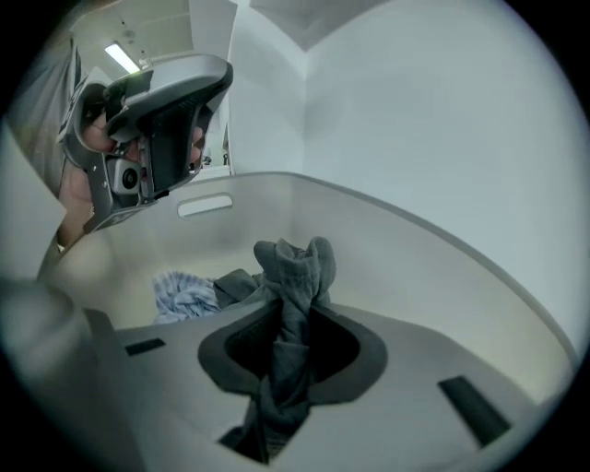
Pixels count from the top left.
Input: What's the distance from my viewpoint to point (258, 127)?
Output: 276 mm
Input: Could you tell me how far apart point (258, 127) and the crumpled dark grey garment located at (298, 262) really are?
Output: 338 mm
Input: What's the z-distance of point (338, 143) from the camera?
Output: 238 mm
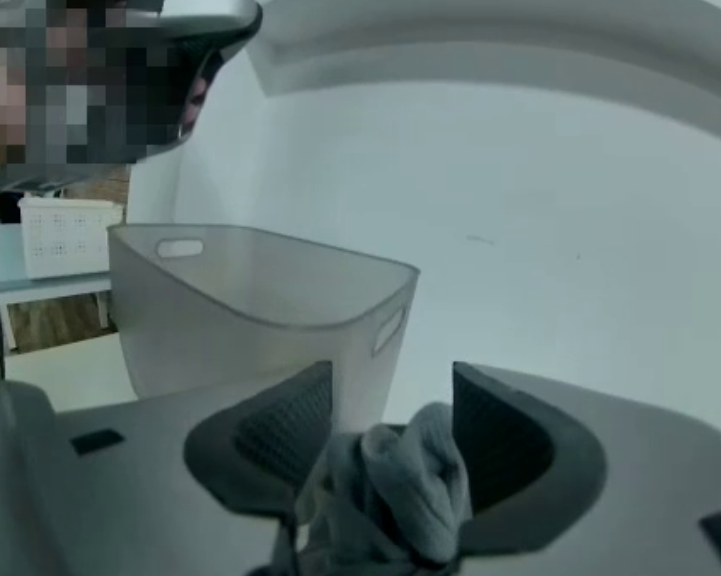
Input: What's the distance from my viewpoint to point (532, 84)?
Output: 286 mm
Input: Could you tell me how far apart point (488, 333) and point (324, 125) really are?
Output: 526 mm
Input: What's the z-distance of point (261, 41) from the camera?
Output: 451 mm
